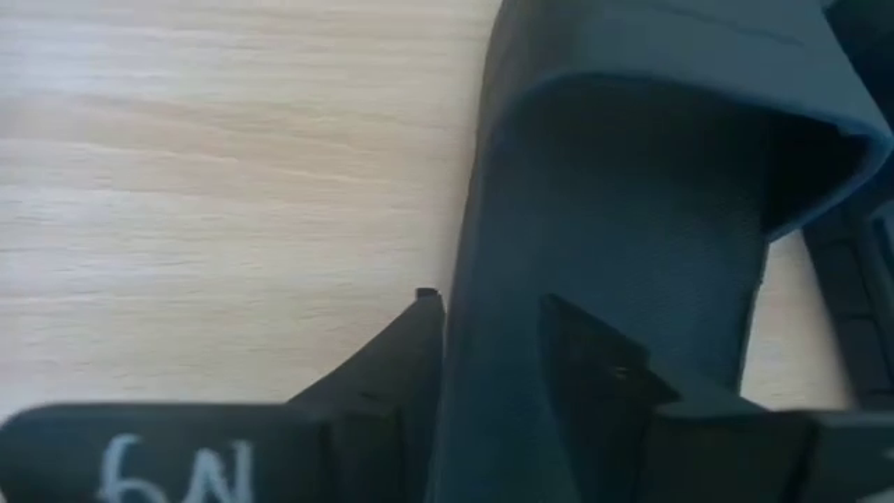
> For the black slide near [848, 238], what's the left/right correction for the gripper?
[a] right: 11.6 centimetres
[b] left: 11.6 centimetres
[a] right: 11.6 centimetres
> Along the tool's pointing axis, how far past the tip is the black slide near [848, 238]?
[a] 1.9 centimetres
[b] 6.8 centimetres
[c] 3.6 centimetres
[c] 3.6 centimetres
